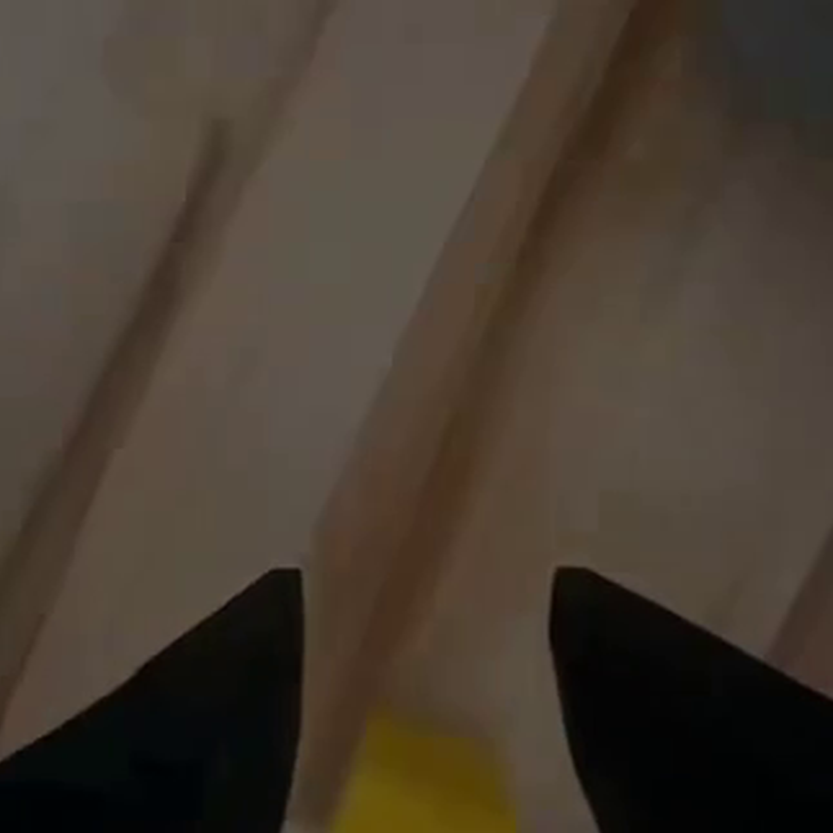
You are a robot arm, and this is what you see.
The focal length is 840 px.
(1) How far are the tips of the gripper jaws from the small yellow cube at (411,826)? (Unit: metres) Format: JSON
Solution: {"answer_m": 0.076}
